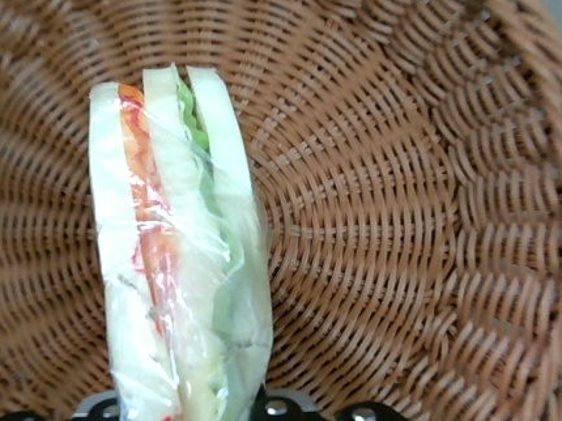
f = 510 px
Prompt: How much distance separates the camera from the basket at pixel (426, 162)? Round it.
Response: 22 cm

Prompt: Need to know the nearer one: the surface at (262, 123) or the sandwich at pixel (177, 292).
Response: the sandwich at pixel (177, 292)

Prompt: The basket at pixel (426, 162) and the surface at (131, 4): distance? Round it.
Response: 14 cm

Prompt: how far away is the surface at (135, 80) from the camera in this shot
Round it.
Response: 21 cm

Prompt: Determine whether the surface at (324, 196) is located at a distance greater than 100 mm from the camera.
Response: yes

